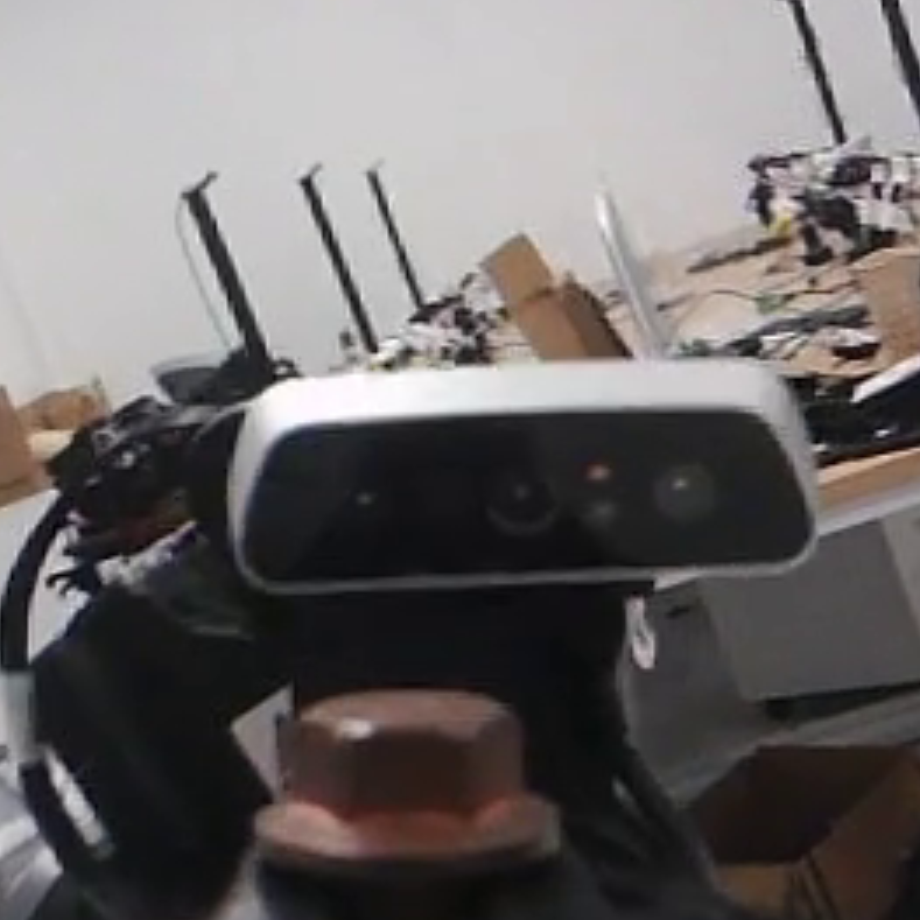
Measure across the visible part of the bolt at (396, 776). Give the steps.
Real size ≈ 1.6 cm
Edge pixels: (283, 780), (524, 773)
Size in the image = √((524 - 283)² + (780 - 773)²) = 241 px
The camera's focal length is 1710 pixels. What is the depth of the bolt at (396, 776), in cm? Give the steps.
Distance = focal length × real size / size in the image = 1710 × 1.6 / 241 = 11.4 cm
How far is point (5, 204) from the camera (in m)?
5.40
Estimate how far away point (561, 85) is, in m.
4.96
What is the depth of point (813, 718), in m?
3.16
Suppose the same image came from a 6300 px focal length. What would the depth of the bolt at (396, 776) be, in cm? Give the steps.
Distance = focal length × real size / size in the image = 6300 × 1.6 / 241 = 41.8 cm
